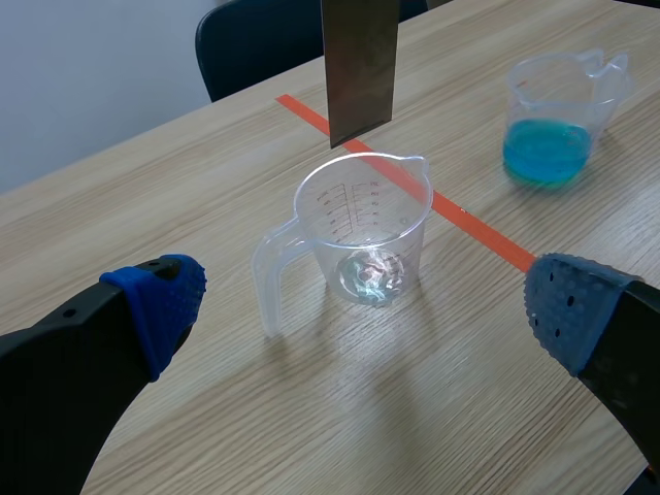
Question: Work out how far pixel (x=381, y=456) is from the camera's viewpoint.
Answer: 251 millimetres

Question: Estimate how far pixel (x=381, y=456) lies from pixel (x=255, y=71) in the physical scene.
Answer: 617 millimetres

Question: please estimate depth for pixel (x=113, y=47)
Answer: 870 millimetres

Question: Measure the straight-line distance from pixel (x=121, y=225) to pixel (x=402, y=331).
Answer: 321 millimetres

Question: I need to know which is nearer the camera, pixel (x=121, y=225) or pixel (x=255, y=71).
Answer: pixel (x=121, y=225)

